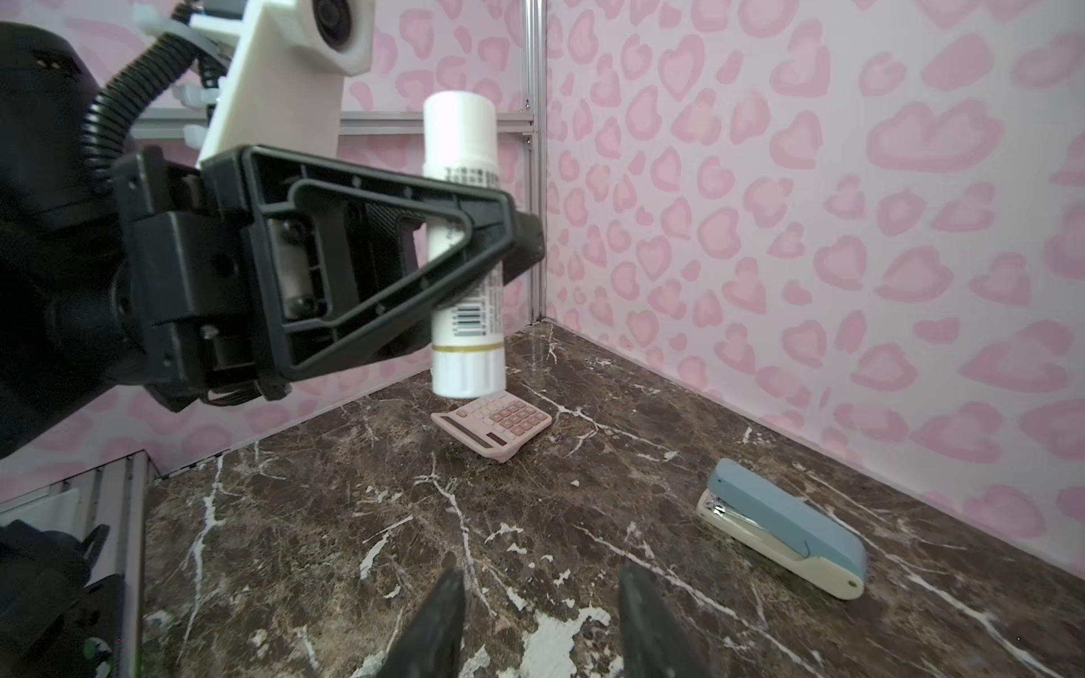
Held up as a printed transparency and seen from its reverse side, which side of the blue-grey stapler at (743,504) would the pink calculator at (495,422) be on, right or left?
right
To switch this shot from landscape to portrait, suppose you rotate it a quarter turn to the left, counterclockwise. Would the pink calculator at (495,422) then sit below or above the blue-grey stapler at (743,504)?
below
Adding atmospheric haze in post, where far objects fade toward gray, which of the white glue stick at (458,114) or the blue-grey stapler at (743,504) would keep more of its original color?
the white glue stick
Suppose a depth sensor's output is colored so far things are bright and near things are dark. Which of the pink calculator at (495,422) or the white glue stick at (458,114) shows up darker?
the white glue stick
